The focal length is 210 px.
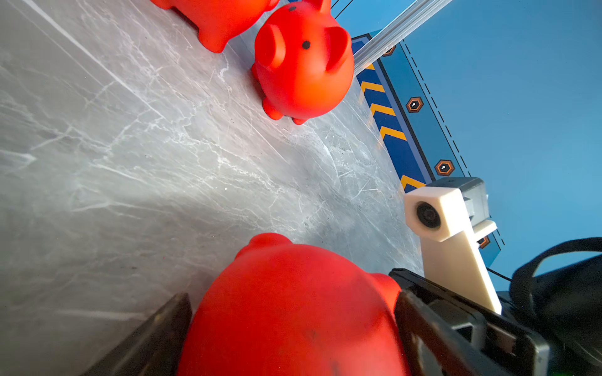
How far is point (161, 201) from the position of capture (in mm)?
132

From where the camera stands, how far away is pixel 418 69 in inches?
24.91

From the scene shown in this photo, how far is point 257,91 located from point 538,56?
0.681 meters

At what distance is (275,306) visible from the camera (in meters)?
0.073

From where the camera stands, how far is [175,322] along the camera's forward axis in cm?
8.2

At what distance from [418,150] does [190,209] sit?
0.681 metres

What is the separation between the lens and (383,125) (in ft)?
2.284

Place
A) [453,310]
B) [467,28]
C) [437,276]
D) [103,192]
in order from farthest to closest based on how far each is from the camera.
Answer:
[467,28] → [437,276] → [453,310] → [103,192]

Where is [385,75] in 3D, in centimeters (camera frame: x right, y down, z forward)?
(29.7, -33.6, 68.7)

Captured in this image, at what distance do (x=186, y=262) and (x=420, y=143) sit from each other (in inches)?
27.46

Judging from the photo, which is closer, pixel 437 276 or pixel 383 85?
pixel 437 276

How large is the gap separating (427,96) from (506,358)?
66.2 cm

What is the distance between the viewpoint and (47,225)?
9.4 cm

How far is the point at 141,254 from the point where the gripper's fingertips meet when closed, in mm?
87

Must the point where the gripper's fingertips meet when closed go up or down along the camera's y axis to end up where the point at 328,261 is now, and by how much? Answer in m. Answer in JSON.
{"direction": "up", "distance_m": 0.019}

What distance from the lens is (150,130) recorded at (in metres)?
0.142

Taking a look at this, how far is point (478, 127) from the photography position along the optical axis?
558mm

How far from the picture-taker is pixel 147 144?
138mm

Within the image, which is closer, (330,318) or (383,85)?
(330,318)

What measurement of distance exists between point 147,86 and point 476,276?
261 millimetres

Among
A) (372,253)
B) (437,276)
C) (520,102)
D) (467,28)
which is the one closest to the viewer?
(437,276)

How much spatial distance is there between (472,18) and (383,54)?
22.4cm

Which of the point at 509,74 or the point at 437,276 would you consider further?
the point at 509,74

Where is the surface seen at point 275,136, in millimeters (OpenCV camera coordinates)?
(-22, -52, 242)

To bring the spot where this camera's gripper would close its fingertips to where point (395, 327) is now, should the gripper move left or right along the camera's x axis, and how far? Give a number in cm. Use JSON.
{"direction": "right", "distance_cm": 4.2}

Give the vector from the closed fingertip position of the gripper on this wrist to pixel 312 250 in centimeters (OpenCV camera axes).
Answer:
(0.8, -2.2, 0.2)

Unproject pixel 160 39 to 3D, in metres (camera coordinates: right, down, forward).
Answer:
(-0.110, -0.112, 0.173)
